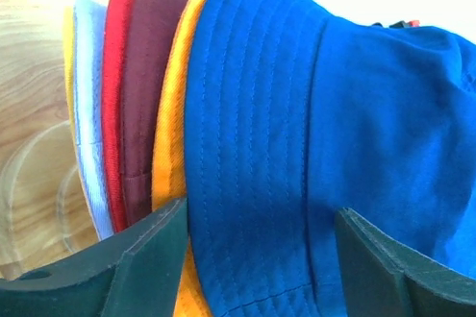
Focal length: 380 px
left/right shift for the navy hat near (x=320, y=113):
right by 0.022 metres
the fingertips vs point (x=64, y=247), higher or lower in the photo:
higher
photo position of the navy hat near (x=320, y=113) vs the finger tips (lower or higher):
higher
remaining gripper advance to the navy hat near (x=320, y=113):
0.028 metres
